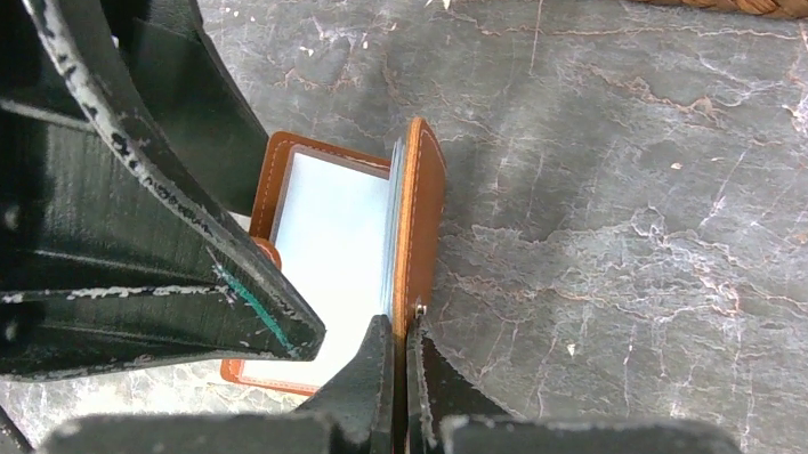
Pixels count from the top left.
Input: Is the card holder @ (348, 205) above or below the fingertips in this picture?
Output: above
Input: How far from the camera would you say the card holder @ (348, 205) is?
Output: 18.8 cm
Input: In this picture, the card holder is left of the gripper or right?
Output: left
